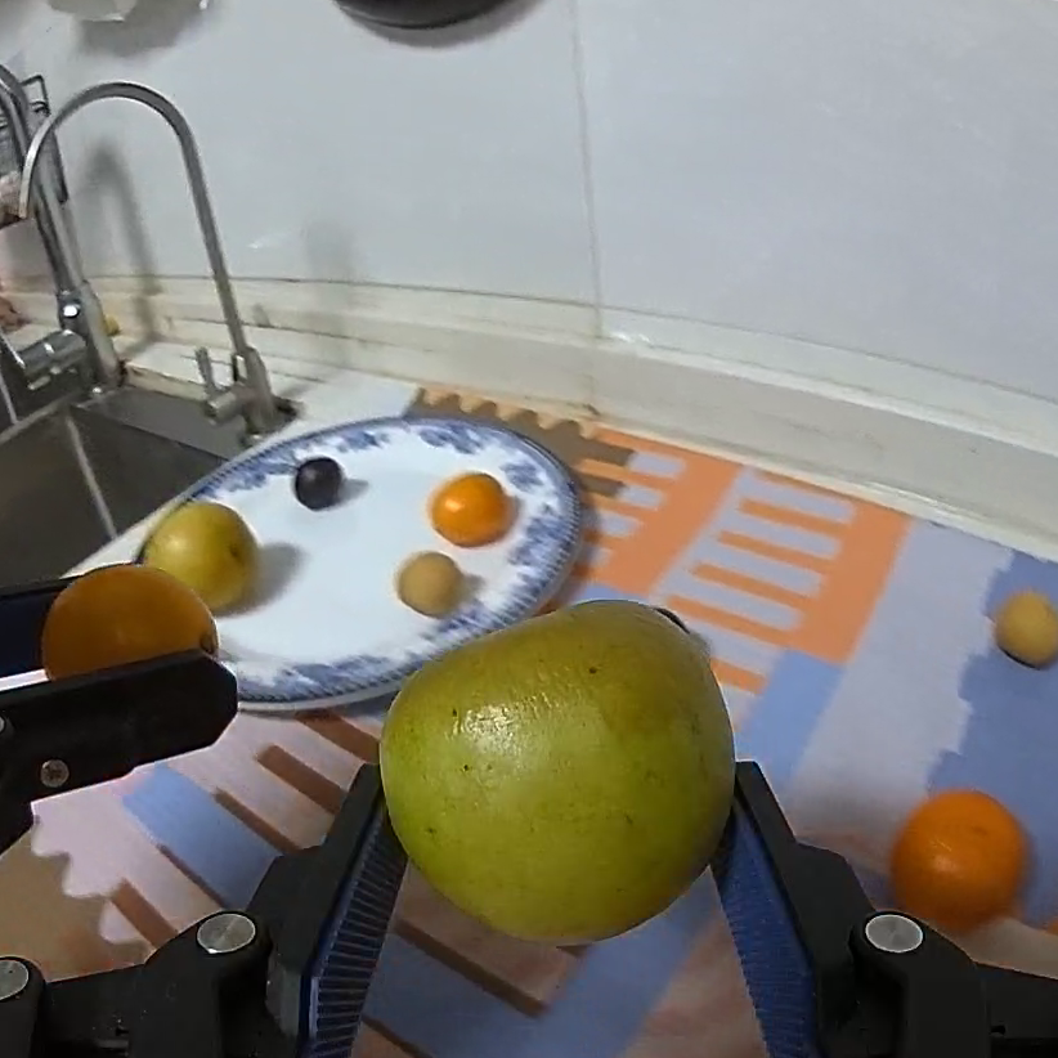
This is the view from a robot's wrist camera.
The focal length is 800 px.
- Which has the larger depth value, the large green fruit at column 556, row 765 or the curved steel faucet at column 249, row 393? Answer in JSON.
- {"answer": "curved steel faucet"}
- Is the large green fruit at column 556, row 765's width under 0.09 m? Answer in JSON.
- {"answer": true}
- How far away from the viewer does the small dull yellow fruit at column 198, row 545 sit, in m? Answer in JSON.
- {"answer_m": 0.314}
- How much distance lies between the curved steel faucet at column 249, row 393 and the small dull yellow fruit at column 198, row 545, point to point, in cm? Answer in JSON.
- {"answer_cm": 21.8}
